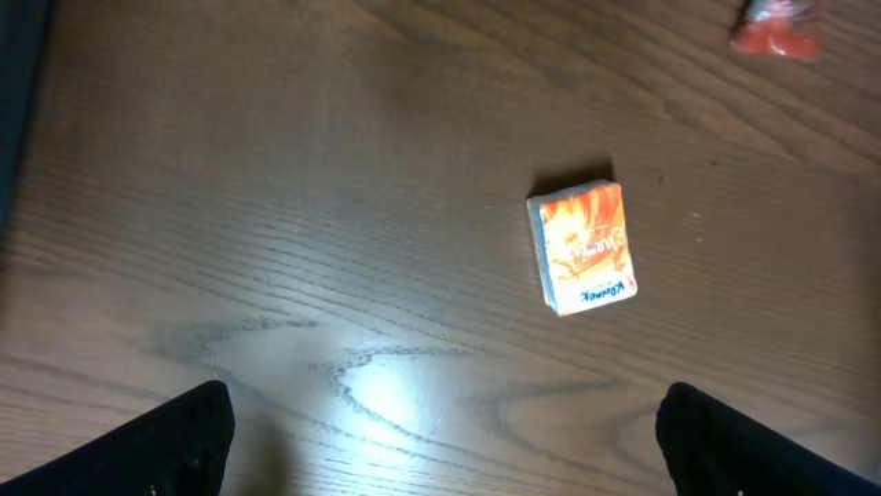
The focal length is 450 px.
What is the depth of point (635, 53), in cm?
27.1
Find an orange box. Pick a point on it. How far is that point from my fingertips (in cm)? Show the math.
Where the fingertips would meet: pixel (439, 406), depth ≈ 9.5 cm
Orange box: pixel (576, 215), depth ≈ 25.8 cm
Forward = object depth - fingertip depth = 25.8 - 9.5 = 16.3 cm
Right of the fingertips ≈ 7.7 cm
Down from the fingertips ≈ -5.3 cm
Distance = sqrt(forward^2 + right^2 + down^2) = sqrt(16.3^2 + 7.7^2 + (-5.3)^2) = 18.8 cm
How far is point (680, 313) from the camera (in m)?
0.314
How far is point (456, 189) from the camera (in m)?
0.278
